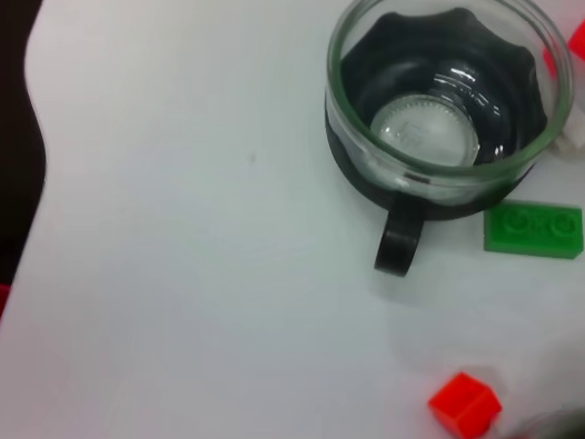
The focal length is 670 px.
The distance of the red block @ (465, 403) from the green block @ (534, 229) is about 68 millimeters.
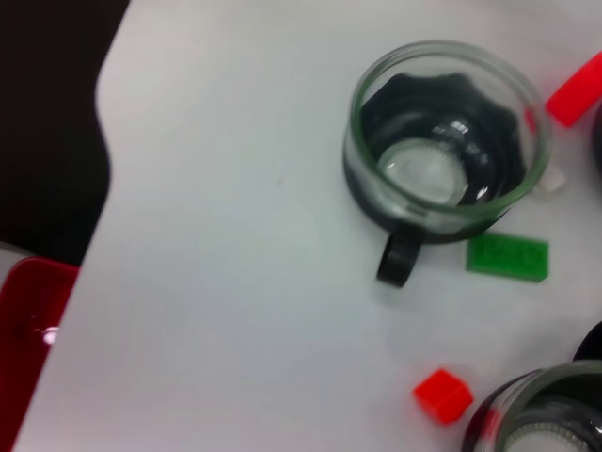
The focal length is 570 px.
The distance of the green block @ (508, 257) from pixel (160, 108) is about 174 millimeters.
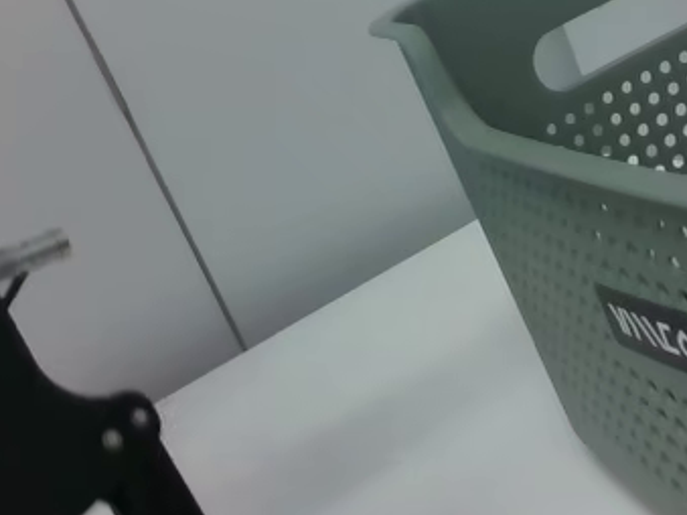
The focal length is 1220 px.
The distance of pixel (341, 453) from pixel (519, 487) is about 122 millimeters.
